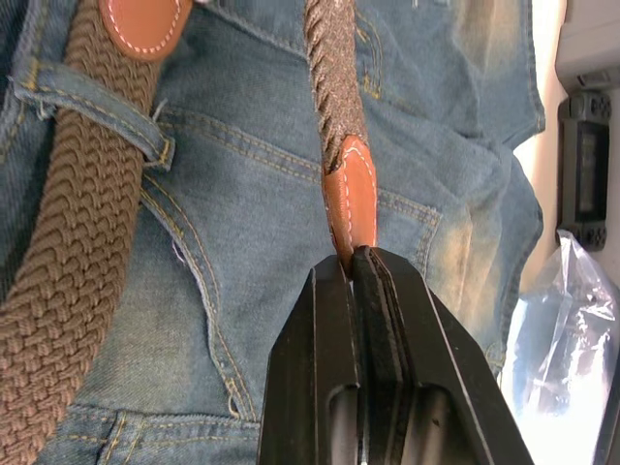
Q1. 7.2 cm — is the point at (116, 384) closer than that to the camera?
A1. No.

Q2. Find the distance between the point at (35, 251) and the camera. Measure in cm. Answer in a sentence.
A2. The camera is separated from the point at (35, 251) by 9.8 cm.

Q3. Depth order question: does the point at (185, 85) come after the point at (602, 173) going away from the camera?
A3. No.

